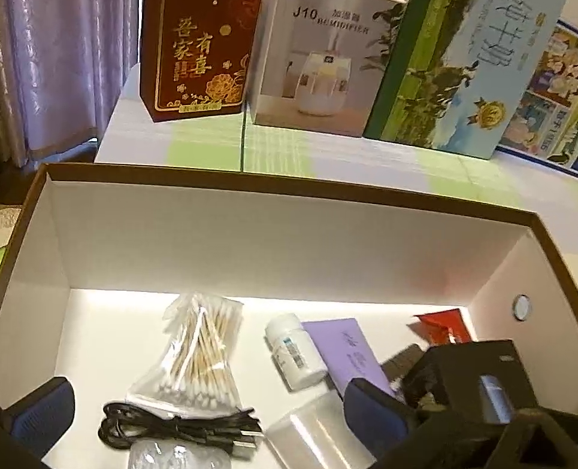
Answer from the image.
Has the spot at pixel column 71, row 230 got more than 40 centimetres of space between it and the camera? no
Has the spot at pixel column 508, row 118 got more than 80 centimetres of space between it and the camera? no
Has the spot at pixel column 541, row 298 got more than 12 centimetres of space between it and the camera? yes
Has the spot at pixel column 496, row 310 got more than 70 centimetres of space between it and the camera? no
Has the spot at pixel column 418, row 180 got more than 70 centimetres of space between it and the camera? no
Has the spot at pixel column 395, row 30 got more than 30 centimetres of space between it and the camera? yes
